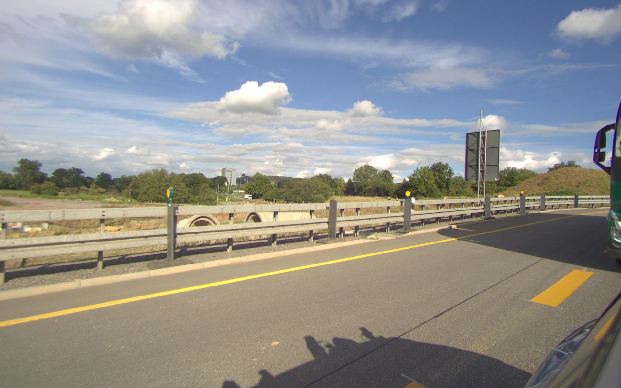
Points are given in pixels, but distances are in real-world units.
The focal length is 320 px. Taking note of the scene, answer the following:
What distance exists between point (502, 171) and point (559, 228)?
21.9 ft

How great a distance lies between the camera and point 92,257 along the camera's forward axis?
9631mm

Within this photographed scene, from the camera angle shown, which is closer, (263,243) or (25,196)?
(263,243)

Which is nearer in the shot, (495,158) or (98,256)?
(98,256)

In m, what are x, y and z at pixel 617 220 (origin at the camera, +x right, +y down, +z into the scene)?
(5.91, 0.55, 6.10)

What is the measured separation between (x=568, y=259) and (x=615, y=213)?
58.1 inches

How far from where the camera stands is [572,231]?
12.1 meters

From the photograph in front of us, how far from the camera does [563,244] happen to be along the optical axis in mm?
9074

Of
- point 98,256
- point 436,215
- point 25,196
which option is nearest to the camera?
point 98,256

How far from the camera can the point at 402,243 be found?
30.8 ft

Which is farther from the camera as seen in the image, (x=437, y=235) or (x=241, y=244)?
(x=437, y=235)

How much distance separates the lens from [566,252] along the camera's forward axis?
795 centimetres

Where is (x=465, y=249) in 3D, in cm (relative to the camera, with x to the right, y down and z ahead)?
(413, 148, 834)

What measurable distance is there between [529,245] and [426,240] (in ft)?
8.78

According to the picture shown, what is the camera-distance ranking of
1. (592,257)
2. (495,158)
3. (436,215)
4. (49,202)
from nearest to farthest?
(592,257) → (436,215) → (495,158) → (49,202)

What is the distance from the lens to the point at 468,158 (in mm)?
20479

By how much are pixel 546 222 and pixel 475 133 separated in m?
7.04

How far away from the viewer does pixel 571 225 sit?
47.3 ft

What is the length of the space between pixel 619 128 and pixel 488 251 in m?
3.56

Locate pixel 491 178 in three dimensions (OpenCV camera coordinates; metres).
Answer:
(11.20, -0.69, 19.44)

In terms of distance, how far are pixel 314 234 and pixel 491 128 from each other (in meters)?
14.7

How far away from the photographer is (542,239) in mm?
9958

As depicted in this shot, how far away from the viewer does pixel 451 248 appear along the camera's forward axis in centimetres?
851
